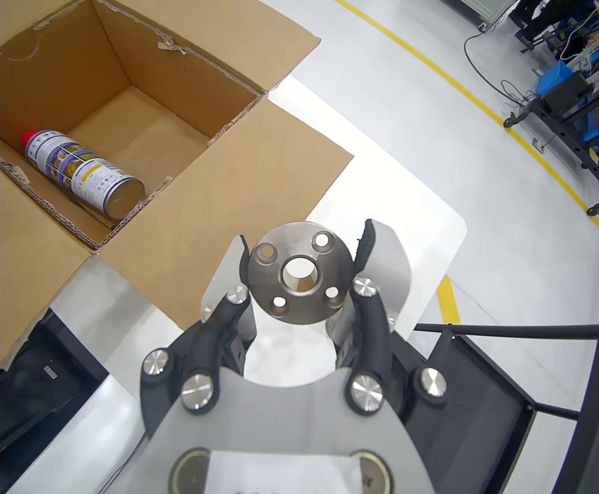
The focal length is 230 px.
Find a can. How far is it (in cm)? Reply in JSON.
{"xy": [80, 172], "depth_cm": 27.9}
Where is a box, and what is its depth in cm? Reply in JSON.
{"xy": [163, 88], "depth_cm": 34.4}
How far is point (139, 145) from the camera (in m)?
0.367
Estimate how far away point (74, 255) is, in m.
0.174
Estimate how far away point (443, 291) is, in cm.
108.4
